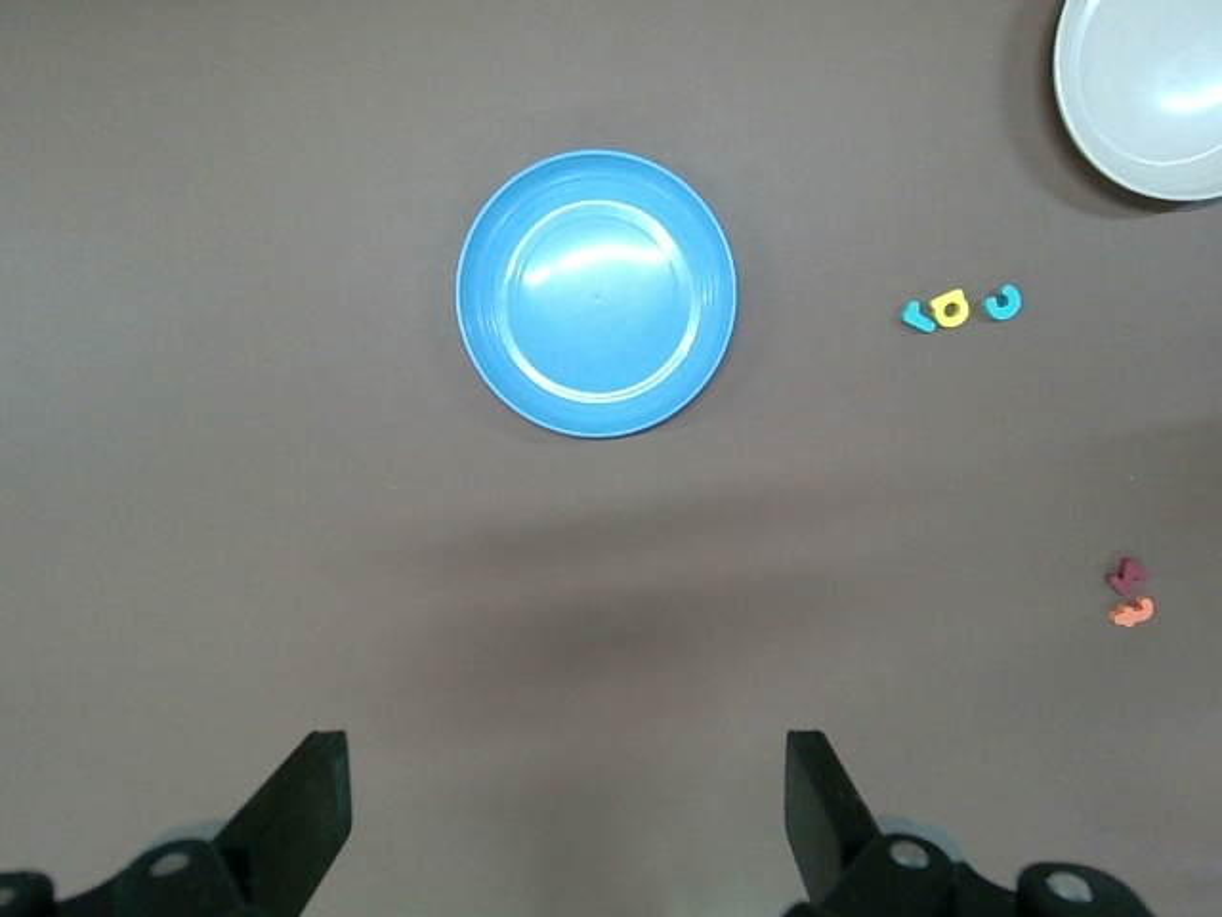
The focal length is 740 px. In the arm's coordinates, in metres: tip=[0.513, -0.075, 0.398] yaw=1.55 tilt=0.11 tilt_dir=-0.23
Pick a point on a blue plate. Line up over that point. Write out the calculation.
Blue plate: at (596, 266)
Where the gripper would land: (615, 444)
Gap right in the picture ≈ -0.011 m
Gap up in the picture ≈ 0.131 m
Picture right, in the arm's axes = (cos(yaw), sin(yaw)) = (cos(1.55), sin(1.55)) = (0.021, 1.000)
Picture up, in the arm's axes = (-sin(yaw), cos(yaw)) = (-1.000, 0.021)
Move = gap right · picture right + gap up · picture up = -0.011 · (0.021, 1.000) + 0.131 · (-1.000, 0.021) = (-0.131, -0.008) m
Goal = tip + move = (0.513, -0.075) + (-0.131, -0.008) = (0.382, -0.083) m
Distance to move = √((-0.131)² + (-0.008)²) = 0.131 m
Lined up to begin with (within 0.02 m)? 0.131 ≥ 0.02, so no
